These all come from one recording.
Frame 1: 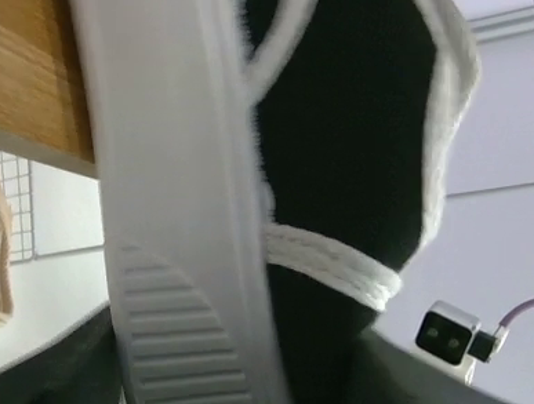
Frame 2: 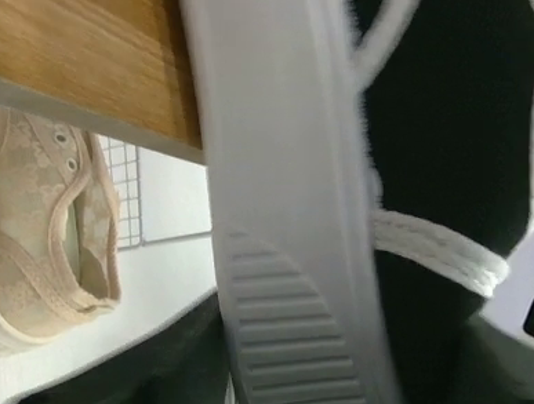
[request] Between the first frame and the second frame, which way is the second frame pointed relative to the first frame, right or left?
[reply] left
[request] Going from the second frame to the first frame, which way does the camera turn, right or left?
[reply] right
